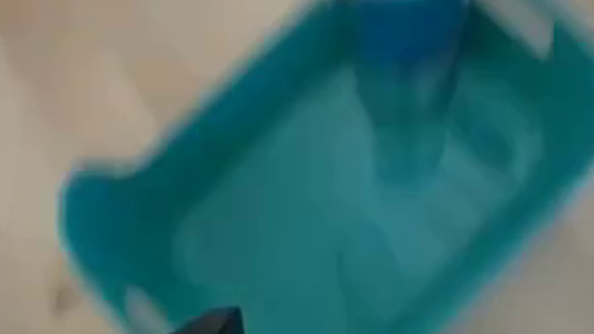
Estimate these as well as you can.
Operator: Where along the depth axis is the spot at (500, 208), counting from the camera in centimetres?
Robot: 30.8
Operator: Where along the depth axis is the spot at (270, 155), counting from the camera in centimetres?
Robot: 34.0
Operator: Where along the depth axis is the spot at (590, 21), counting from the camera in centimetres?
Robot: 32.3
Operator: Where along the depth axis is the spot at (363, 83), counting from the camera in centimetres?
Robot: 33.7
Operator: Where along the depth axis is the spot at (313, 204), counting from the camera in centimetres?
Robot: 32.9
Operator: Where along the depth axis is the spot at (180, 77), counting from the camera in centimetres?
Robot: 36.1
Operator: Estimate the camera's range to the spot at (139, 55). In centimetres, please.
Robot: 36.9
